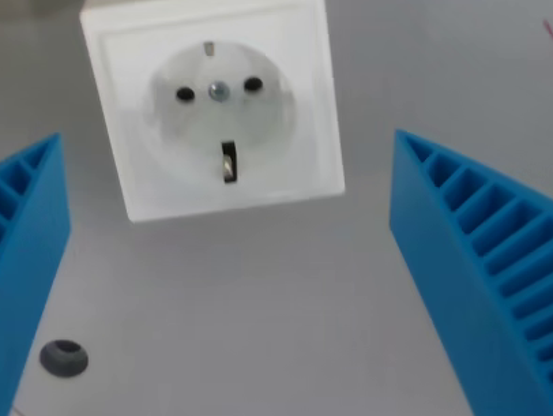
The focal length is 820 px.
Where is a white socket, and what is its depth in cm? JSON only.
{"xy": [209, 44], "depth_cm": 21.5}
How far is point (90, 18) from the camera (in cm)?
20.6
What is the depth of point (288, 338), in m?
0.304
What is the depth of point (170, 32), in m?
0.206
